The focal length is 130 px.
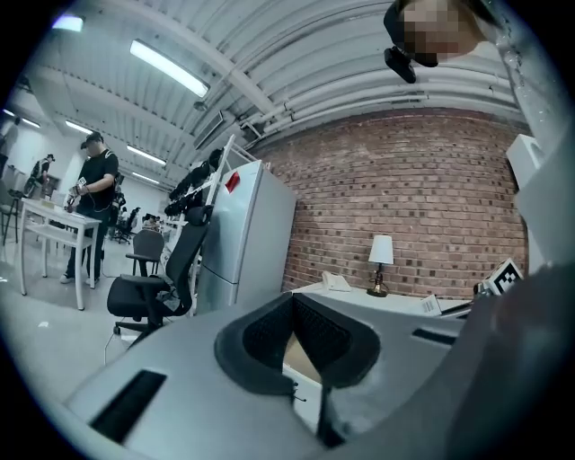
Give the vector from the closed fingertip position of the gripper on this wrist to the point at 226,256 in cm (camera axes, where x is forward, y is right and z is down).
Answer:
(70.9, -40.9, 13.2)

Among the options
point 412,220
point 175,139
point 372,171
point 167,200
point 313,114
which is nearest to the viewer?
point 412,220

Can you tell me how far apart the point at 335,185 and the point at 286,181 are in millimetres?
602

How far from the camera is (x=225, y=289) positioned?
0.761 meters

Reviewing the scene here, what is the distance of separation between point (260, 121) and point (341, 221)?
1.630 m

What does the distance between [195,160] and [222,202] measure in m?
3.373

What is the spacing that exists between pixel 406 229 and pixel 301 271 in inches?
35.23

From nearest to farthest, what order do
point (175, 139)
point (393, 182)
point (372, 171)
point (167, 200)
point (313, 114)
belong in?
point (393, 182) → point (372, 171) → point (313, 114) → point (175, 139) → point (167, 200)

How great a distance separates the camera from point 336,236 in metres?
1.062

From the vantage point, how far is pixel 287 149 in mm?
1657

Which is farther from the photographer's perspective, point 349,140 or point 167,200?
point 167,200

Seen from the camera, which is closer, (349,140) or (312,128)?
(349,140)

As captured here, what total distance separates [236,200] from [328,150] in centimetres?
108.1

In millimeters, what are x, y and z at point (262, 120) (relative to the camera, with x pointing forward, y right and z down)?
(1466, -339, -1386)

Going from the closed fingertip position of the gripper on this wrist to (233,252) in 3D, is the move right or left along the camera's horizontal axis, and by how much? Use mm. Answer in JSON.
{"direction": "left", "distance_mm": 352}

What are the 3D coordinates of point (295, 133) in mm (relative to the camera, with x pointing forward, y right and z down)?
(1658, 85, -1316)

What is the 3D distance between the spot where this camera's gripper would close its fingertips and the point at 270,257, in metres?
0.936

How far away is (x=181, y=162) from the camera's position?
316.3cm

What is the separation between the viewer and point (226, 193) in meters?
0.998

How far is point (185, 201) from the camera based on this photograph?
1.285 m

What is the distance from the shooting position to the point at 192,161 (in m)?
3.138

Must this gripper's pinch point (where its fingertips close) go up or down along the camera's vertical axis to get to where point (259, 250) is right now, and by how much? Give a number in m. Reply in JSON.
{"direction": "down", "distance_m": 0.102}

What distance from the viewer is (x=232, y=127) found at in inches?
66.08

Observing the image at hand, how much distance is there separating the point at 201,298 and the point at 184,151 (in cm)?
366.8

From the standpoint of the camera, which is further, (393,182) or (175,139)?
(175,139)

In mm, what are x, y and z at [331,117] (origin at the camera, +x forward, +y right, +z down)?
(1318, 515, -1331)

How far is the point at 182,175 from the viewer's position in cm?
390.2
